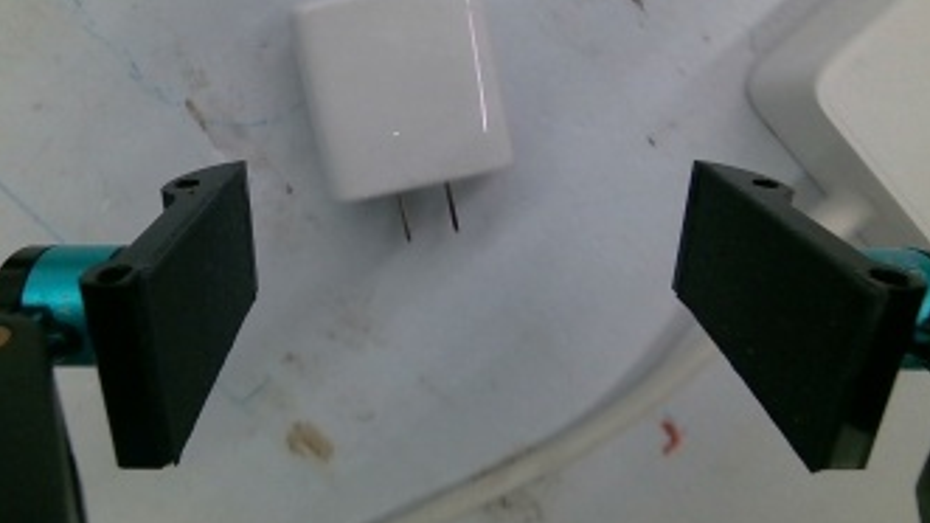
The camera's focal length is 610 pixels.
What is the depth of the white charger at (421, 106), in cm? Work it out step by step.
True span ≈ 4.6 cm
Edges: (316, 129), (497, 91)
Span in the image = √((497 - 316)² + (129 - 91)²) = 185 px
Depth = focal length × true span / span in the image = 610 × 4.6 / 185 = 15.2 cm
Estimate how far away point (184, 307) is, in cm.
8.1
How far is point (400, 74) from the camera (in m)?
0.15
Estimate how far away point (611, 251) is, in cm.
17.8
